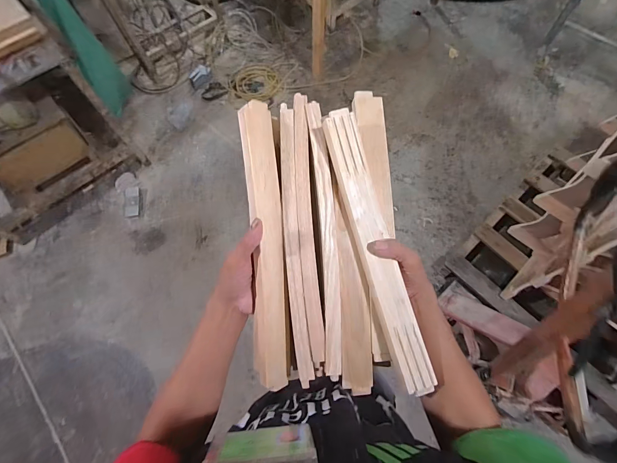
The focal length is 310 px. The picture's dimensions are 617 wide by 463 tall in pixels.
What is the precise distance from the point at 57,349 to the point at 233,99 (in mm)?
1733

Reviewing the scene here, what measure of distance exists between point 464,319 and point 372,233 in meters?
1.04

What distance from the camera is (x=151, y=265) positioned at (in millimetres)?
1626

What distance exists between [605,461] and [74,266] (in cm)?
204.0

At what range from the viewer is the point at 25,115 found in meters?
1.37

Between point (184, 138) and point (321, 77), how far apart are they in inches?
39.62

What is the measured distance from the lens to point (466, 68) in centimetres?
211.7

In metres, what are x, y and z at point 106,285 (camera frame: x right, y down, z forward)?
(-1.034, 0.279, 1.594)

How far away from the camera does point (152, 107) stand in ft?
7.32

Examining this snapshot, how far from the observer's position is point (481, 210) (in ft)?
5.52

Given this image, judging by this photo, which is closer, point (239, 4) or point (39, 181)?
point (39, 181)

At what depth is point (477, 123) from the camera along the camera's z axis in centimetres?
191.3

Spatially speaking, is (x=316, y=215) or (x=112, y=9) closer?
(x=316, y=215)

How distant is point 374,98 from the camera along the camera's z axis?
49.9cm

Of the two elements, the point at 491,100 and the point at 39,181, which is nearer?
the point at 39,181

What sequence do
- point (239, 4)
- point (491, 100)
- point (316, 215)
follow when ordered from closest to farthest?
point (316, 215) → point (491, 100) → point (239, 4)

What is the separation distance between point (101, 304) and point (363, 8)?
2639mm

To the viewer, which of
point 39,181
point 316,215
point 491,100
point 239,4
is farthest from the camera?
point 239,4

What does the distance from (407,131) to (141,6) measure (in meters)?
1.83

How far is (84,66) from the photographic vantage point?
1460 mm

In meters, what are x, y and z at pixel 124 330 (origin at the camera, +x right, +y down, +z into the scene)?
(-0.891, 0.481, 1.513)

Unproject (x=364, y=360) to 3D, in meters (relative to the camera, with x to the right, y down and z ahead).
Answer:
(0.083, 0.189, 0.457)

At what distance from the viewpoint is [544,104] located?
204.5 cm
